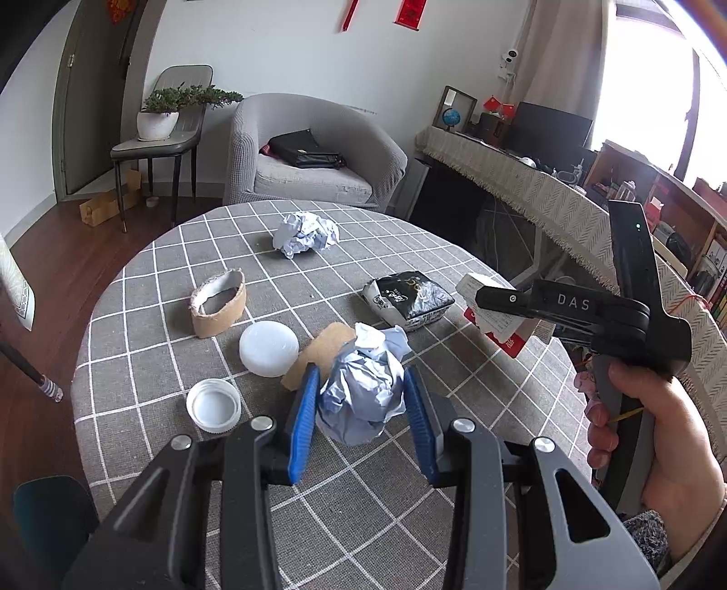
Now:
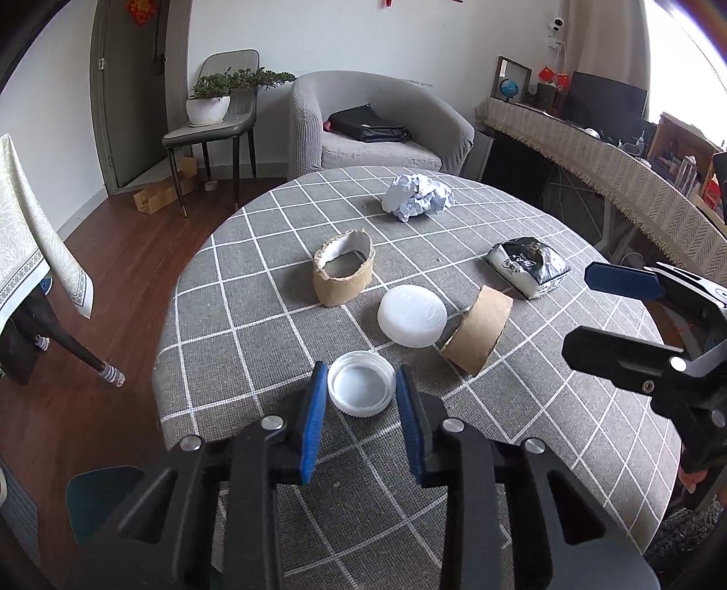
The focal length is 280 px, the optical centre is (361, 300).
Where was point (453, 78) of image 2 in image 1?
[396, 106]
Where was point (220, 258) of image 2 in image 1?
[126, 290]
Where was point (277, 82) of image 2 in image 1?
[224, 102]
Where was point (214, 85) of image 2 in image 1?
[165, 100]
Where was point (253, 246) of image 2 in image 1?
[153, 280]
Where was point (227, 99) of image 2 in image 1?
[176, 115]
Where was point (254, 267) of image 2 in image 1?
[151, 300]
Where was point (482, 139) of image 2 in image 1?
[418, 167]
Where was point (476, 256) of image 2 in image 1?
[353, 291]
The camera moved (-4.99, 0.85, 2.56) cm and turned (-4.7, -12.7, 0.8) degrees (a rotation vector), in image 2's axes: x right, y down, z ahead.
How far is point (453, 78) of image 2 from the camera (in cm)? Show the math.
In image 1: (396, 106)
Lens distortion: too large to triangulate
Depth ~ 113.5 cm
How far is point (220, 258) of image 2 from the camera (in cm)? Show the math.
In image 1: (126, 290)
Lens distortion: too large to triangulate
Depth ~ 18.0 cm
